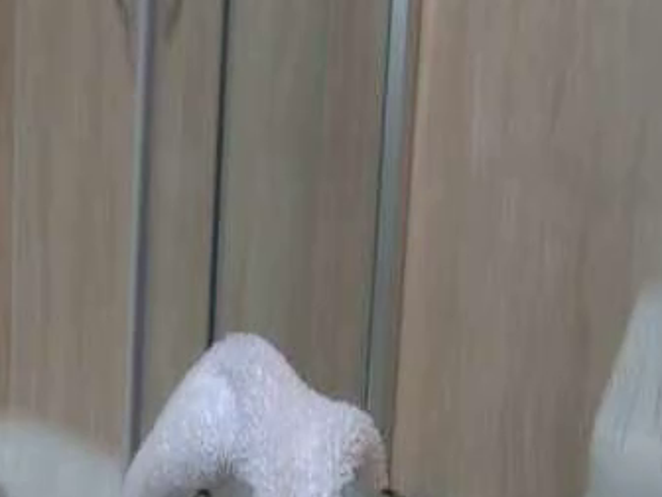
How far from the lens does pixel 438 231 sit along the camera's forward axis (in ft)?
2.857

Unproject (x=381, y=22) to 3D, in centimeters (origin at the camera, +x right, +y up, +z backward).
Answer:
(6.2, 21.7, -83.4)

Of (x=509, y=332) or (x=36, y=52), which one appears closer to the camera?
(x=509, y=332)

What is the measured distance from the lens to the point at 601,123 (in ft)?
2.567

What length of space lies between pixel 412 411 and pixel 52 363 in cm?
67.7

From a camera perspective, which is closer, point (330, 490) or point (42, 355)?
point (330, 490)

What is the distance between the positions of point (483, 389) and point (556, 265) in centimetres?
15.1

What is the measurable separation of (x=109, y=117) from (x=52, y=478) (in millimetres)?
478

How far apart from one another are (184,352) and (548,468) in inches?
21.29

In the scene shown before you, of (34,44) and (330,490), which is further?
(34,44)

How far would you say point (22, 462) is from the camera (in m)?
1.072

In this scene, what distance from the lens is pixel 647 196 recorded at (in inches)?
30.16

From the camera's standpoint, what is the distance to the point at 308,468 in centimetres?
17.5

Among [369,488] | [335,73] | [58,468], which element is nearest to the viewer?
[369,488]

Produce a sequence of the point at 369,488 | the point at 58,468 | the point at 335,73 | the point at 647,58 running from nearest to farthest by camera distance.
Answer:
the point at 369,488
the point at 647,58
the point at 335,73
the point at 58,468

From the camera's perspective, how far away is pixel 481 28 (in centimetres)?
83.5

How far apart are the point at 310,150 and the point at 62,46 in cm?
53.3

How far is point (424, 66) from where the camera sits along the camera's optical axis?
86.6cm

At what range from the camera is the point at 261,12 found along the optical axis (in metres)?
0.967

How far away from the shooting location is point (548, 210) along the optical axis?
812 millimetres

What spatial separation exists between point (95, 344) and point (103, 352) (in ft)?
0.090

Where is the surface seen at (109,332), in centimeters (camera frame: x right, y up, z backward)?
(-38.6, -10.9, -107.3)

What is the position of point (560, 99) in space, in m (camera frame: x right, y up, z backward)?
(0.271, 0.133, -0.801)
